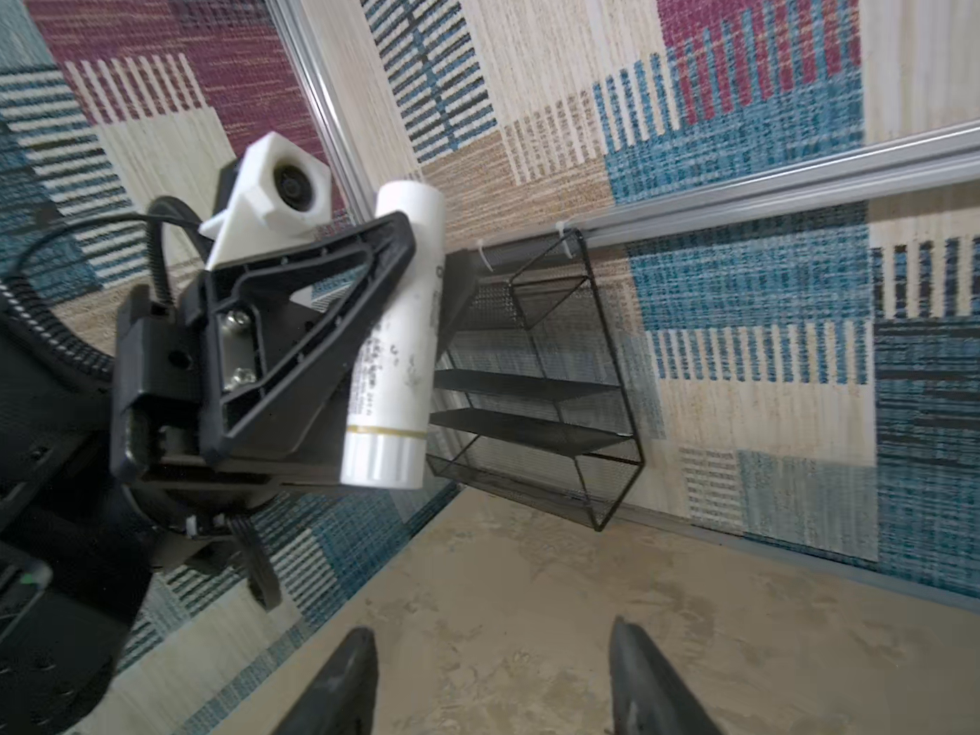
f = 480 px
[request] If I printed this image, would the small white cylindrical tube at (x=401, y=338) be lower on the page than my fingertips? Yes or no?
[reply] No.
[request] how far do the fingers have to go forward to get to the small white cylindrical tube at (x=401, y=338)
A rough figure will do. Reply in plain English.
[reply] To be level with the small white cylindrical tube at (x=401, y=338), the gripper must still advance 7 cm.
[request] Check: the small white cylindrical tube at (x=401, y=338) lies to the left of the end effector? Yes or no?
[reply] Yes
